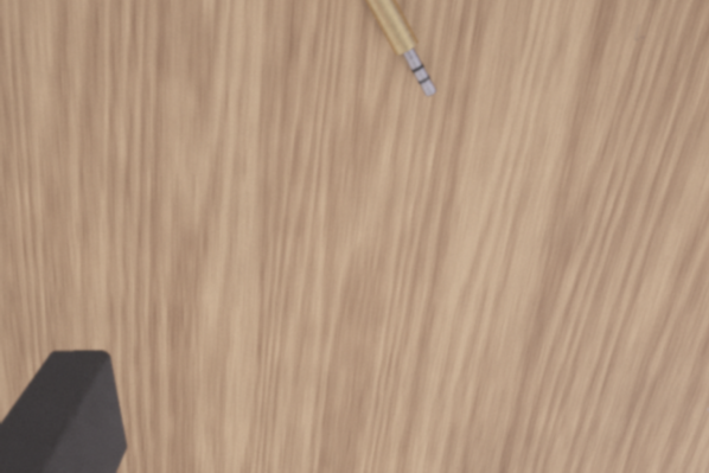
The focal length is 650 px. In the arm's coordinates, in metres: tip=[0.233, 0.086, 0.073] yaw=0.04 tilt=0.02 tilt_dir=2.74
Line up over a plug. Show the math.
Plug: at (384, 7)
Where the gripper would land: (404, 169)
Error right in the picture ≈ -0.006 m
Error up in the picture ≈ 0.045 m
Picture right, in the arm's axes = (cos(yaw), sin(yaw)) = (cos(0.04), sin(0.04)) = (0.999, 0.040)
Picture up, in the arm's axes = (-sin(yaw), cos(yaw)) = (-0.040, 0.999)
Move = error right · picture right + error up · picture up = -0.006 · (0.999, 0.040) + 0.045 · (-0.040, 0.999) = (-0.008, 0.045) m
Target = tip + move = (0.233, 0.086) + (-0.008, 0.045) = (0.225, 0.131) m
Distance to move = √((-0.008)² + 0.045²) = 0.046 m
Lined up before moving (within 0.02 m)? 0.046 ≥ 0.02, so no
